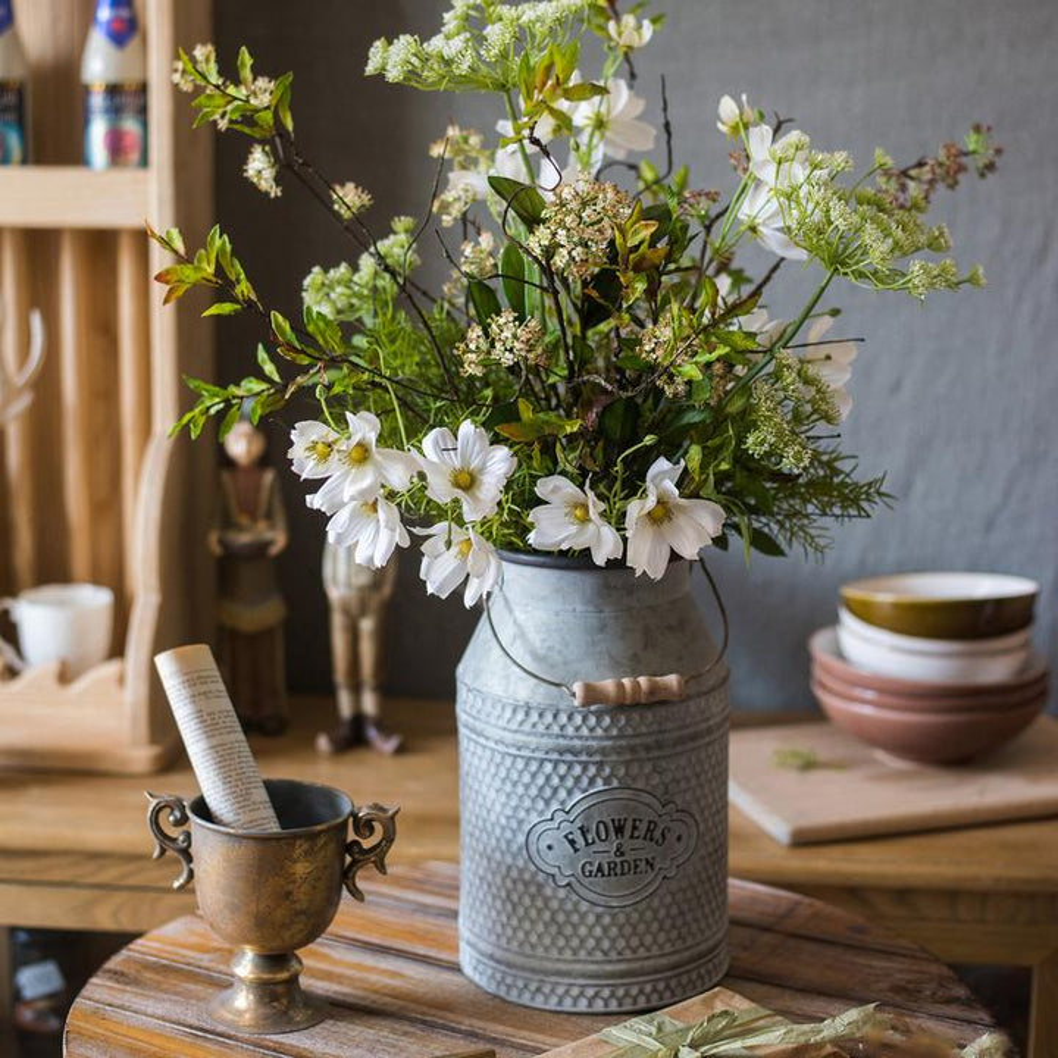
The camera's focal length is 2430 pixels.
Query: How far off is the white ceramic bowl at (x=930, y=661) from whoever took this picture? No need to be exact. Tell me briefly.
Result: Close to 1.9 meters.
Query: Which of the pink ceramic bowl at (x=911, y=688) and the white ceramic bowl at (x=930, y=661) is the physically bigger object? Tell me briefly.
Result: Looks like the pink ceramic bowl.
Query: Estimate the distance between the camera and the galvanized metal milk can. No need to be exact. Answer in a sentence.
Result: The galvanized metal milk can sits about 1.5 meters away.
Query: Which of these is bigger in the real scene: the olive green bowl at (x=944, y=604) or the galvanized metal milk can? Answer in a sentence.
Result: It's the galvanized metal milk can.
Query: What is the length of the wooden figurine at (x=250, y=582) at its widest or tallest, whichever is longer? No need to be exact. Tell me briefly.
Result: Maybe 0.3 meters.
Query: what depth is the olive green bowl at (x=944, y=604) at
No need to be exact. Answer in a sentence.
Result: It's about 1.9 meters away.
